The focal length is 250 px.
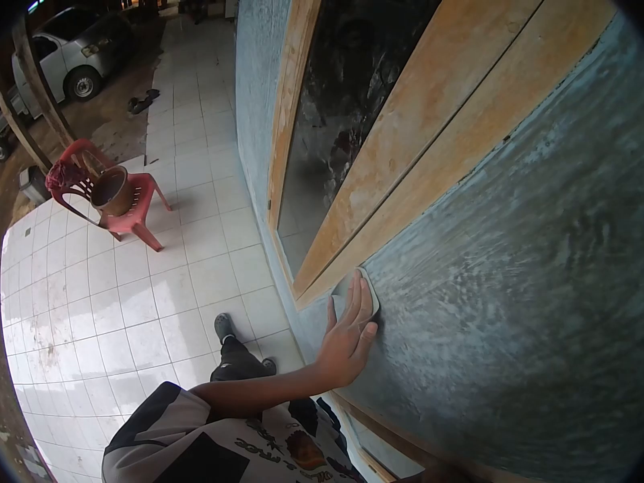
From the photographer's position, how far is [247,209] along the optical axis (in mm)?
1753

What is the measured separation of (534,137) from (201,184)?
199.1 centimetres

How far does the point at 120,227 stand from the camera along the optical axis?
1.118 m

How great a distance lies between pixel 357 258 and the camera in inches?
15.73

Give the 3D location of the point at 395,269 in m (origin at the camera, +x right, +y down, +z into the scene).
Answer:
(0.092, 0.036, 0.303)

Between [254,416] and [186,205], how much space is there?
67.03 inches

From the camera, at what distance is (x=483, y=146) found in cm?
14.7

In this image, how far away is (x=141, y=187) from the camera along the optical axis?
3.787 ft

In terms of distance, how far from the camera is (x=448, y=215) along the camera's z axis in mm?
199

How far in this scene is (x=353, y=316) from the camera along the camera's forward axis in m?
0.375

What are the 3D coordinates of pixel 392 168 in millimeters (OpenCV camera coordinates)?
(77, -80, 254)

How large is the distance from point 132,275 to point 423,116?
191.0 centimetres

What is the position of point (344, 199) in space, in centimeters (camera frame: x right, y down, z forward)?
(3.5, -6.6, 38.4)

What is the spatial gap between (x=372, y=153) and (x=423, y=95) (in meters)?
0.108

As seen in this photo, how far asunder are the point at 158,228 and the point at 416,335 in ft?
6.001

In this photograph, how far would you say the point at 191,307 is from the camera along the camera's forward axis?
4.648 feet

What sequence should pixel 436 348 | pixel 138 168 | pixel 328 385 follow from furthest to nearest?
pixel 138 168
pixel 328 385
pixel 436 348

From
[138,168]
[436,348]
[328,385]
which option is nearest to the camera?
[436,348]

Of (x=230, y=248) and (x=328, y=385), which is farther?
(x=230, y=248)

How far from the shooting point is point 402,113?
21.2cm

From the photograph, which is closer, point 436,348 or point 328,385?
point 436,348

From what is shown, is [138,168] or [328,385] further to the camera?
[138,168]

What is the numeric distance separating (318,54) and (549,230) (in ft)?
1.346
